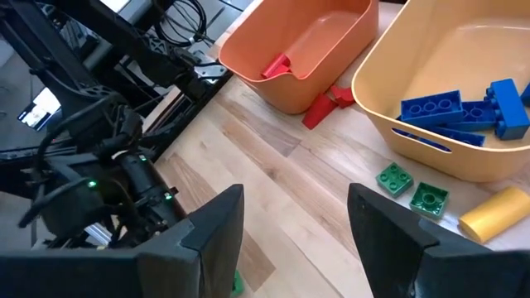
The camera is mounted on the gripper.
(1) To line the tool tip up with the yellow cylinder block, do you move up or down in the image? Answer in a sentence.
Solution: In this camera frame, the fingers aim at the yellow cylinder block once they move down.
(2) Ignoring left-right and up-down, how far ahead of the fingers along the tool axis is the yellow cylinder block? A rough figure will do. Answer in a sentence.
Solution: In the pointing direction, the distance still to close between the jaws and the yellow cylinder block is 13 centimeters.
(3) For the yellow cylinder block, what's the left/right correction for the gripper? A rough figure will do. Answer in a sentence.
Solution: The side offset from the fingertips to the yellow cylinder block works out to 22 centimeters right.
